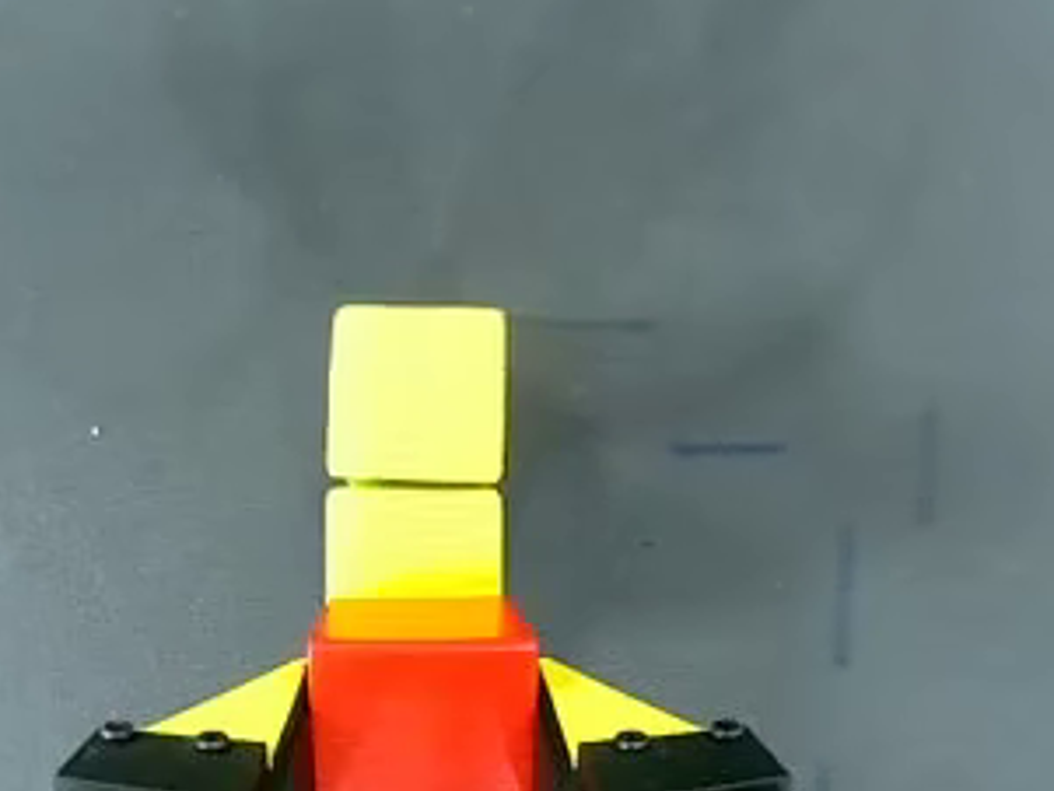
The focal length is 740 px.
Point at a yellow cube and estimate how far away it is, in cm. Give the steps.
Location: (414, 376)
Endpoints: (329, 391), (504, 398)
Size in pixels = √((504 - 329)² + (398 - 391)²) = 175 px
Real size ≈ 3.0 cm
Distance = focal length · real size / size in pixels = 740 · 3.0 / 175 = 12.7 cm
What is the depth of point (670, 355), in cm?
21.3
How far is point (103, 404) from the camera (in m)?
0.218
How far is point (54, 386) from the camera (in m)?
0.219
